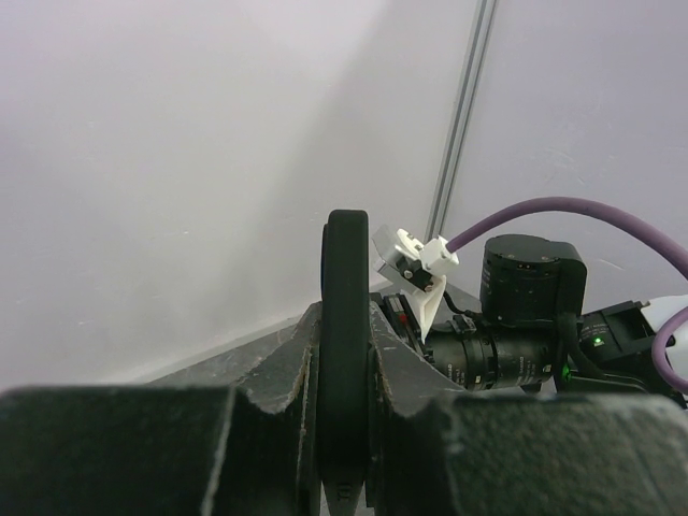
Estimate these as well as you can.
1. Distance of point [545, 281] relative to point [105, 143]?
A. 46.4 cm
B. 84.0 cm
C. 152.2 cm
A
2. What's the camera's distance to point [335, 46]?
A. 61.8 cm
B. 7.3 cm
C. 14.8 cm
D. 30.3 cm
A
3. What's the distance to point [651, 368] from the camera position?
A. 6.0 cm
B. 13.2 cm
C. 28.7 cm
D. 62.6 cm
C
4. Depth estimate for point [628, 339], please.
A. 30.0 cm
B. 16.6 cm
A
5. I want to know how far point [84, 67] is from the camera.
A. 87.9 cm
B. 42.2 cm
B
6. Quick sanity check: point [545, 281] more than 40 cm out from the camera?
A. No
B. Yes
A
